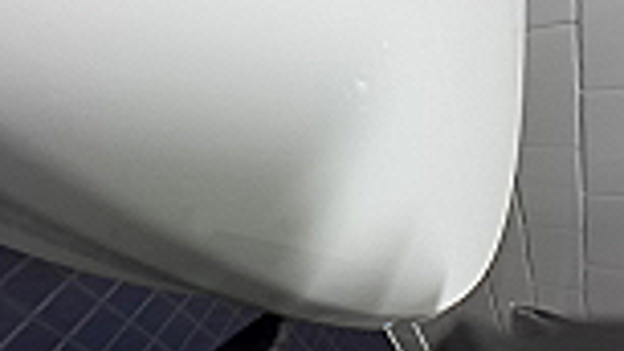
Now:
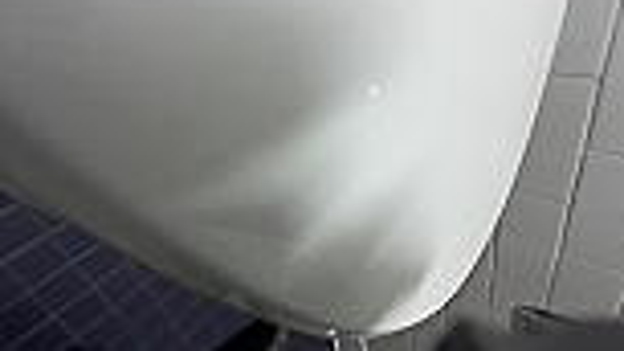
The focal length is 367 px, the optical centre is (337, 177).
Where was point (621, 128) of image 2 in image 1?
[610, 62]
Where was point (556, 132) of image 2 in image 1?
[549, 82]
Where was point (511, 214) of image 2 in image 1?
[527, 170]
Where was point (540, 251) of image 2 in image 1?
[563, 198]
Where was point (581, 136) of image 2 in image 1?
[573, 80]
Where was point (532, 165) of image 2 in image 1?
[533, 119]
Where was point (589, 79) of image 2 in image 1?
[566, 26]
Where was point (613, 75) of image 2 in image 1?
[588, 15]
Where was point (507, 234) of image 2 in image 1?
[528, 190]
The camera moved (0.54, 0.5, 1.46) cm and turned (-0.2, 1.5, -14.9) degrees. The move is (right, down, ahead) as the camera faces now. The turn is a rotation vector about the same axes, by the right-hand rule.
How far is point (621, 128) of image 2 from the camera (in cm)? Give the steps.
Same point in image 1: (610, 62)
Lens distortion: small
With the camera's turn undone = (610, 62) rotated by (0.2, -1.5, 14.9) degrees = (616, 134)
Disparity in y = 134 - 128 = 6 px, too small to triangulate
Estimated depth ≈ 35.1 cm
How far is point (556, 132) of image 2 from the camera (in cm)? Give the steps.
Same point in image 1: (549, 82)
Lens distortion: small
With the camera's turn undone = (549, 82) rotated by (0.2, -1.5, 14.9) degrees = (554, 138)
Disparity in y = 138 - 132 = 6 px, too small to triangulate
Estimated depth ≈ 39.1 cm
